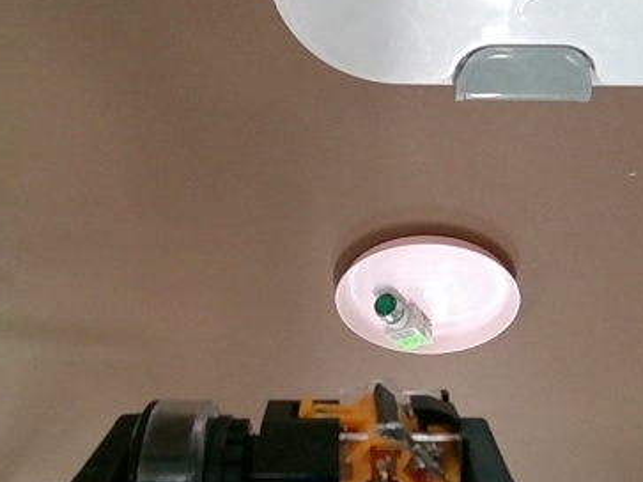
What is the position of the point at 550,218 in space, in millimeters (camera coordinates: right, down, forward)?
(205, -20, 608)

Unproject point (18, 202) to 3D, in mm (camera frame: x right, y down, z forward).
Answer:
(-286, -36, 656)

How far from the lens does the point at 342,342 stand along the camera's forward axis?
791mm

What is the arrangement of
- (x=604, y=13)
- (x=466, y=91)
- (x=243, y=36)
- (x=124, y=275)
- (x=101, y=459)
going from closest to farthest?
(x=101, y=459), (x=604, y=13), (x=466, y=91), (x=243, y=36), (x=124, y=275)

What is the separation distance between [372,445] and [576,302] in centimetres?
61.3

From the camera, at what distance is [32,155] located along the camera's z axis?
0.606 meters

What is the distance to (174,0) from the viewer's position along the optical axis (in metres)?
0.477

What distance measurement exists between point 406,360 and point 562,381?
0.189 metres

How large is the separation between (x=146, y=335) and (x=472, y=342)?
0.375 metres

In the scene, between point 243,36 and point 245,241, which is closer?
point 243,36

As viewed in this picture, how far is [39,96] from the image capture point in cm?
55.4

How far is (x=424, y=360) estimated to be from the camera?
806 mm

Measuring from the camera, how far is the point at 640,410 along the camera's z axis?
2.790 feet

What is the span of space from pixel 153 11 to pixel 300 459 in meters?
0.421

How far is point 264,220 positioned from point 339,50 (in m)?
0.337

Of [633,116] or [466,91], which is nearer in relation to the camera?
[466,91]

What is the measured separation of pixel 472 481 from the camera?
0.132 m

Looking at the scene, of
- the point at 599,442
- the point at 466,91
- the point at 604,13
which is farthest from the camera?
the point at 599,442

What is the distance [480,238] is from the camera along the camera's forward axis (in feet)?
2.082

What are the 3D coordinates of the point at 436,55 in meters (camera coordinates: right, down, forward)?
(0.054, -0.087, 0.317)

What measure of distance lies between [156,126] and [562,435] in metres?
0.675

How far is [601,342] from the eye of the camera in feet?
2.449

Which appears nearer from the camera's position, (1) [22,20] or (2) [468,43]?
(2) [468,43]
